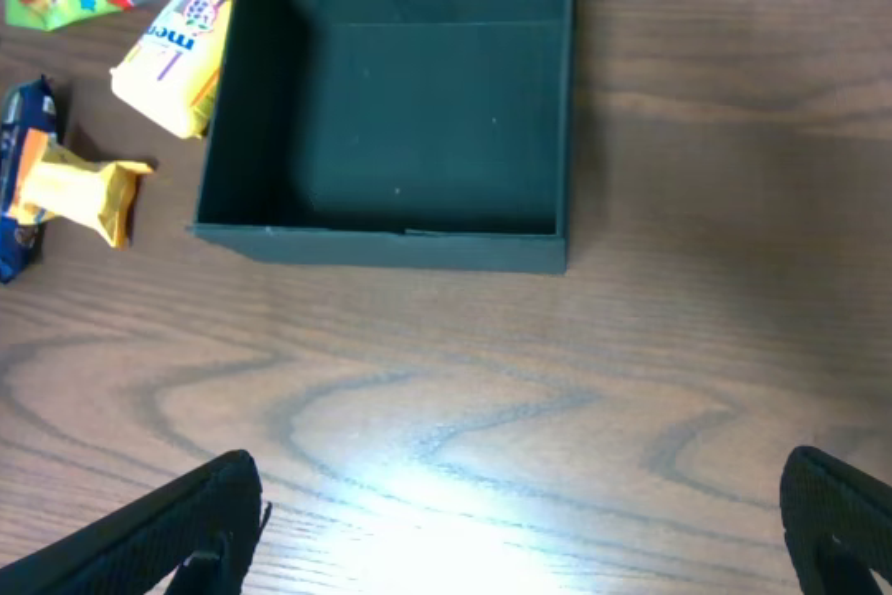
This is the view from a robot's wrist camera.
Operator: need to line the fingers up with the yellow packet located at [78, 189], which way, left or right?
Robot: left
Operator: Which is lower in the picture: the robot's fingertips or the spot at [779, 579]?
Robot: the spot at [779, 579]
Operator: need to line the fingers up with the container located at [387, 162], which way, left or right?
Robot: left
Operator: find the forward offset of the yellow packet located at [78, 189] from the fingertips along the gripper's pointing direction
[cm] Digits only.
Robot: 26.9
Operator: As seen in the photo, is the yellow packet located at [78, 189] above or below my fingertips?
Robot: above
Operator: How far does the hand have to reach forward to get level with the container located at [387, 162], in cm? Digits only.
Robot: 29.4
